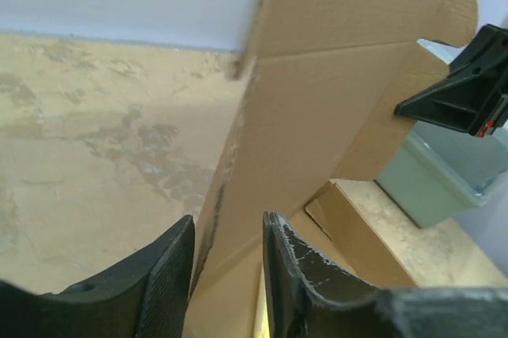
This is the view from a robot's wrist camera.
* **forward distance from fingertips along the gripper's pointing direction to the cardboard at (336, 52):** 10.4 cm
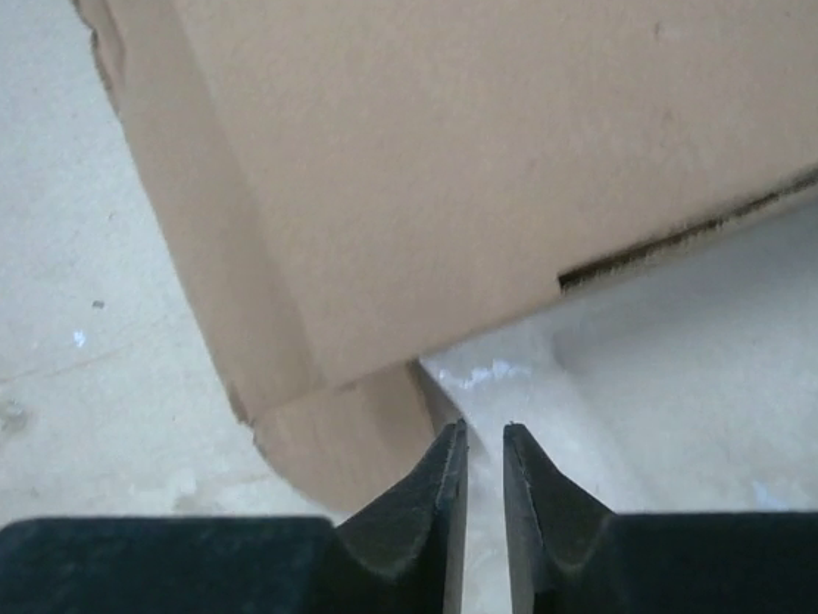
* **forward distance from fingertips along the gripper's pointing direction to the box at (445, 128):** 4.3 cm
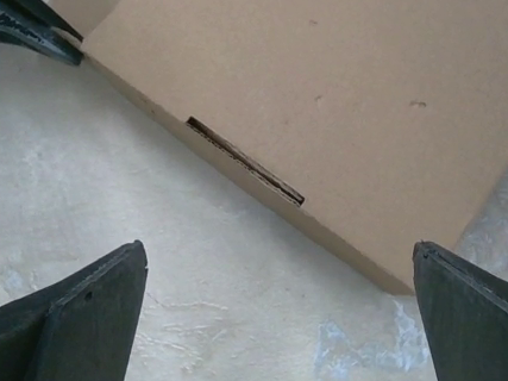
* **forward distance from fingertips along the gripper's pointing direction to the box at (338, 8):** 11.9 cm
